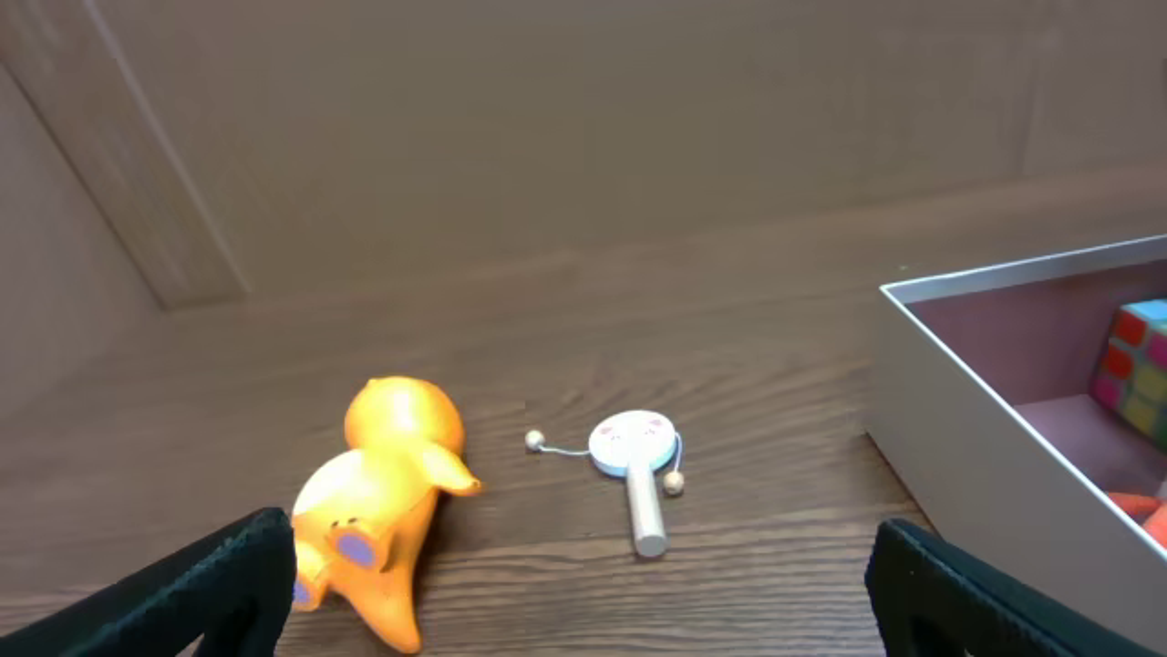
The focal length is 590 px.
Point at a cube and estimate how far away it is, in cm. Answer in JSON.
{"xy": [1127, 385], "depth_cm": 29.3}
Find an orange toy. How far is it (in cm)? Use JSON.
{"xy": [367, 500], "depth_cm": 24.7}
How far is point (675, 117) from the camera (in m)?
0.54
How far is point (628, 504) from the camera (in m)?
0.31
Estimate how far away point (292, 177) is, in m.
0.58
